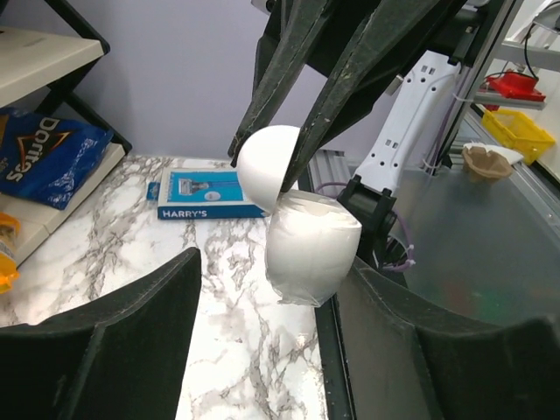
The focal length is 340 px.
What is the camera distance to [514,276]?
1.974 feet

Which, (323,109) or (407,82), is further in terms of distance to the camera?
(407,82)

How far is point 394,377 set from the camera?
0.070m

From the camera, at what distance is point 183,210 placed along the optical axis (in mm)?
597

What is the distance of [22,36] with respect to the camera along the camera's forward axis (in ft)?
1.805

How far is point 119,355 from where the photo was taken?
0.075 meters

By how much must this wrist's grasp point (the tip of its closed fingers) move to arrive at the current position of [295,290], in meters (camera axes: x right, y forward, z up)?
(0.010, -0.062, -0.001)

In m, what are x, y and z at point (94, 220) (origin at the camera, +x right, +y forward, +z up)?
(-0.321, 0.583, -0.012)

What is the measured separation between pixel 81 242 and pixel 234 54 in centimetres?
43.7

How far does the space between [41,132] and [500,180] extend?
994 millimetres

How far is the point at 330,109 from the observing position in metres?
0.105

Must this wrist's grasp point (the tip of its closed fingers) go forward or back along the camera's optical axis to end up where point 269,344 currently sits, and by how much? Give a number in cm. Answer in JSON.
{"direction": "forward", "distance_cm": 31.1}

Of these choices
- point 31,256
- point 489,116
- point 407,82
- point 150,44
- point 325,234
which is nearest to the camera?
point 325,234

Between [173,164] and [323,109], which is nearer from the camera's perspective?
[323,109]

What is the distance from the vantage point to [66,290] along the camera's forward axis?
480mm

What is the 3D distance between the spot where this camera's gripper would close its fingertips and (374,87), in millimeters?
88

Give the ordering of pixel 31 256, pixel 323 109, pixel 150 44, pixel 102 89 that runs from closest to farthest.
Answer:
pixel 323 109 → pixel 31 256 → pixel 150 44 → pixel 102 89

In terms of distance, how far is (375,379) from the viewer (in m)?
0.083

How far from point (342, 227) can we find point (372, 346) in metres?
0.032

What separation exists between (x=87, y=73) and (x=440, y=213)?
0.763 meters

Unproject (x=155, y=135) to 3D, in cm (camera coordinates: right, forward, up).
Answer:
(-28.3, 76.0, 17.6)

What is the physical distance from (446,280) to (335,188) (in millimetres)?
283

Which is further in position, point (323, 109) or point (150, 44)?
point (150, 44)

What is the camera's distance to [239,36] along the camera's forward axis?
0.638 meters

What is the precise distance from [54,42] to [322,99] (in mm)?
625

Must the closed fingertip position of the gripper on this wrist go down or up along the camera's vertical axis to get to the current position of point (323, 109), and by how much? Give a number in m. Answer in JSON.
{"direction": "up", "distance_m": 0.051}

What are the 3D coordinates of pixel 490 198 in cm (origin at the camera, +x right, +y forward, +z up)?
(47.3, 77.2, 3.6)
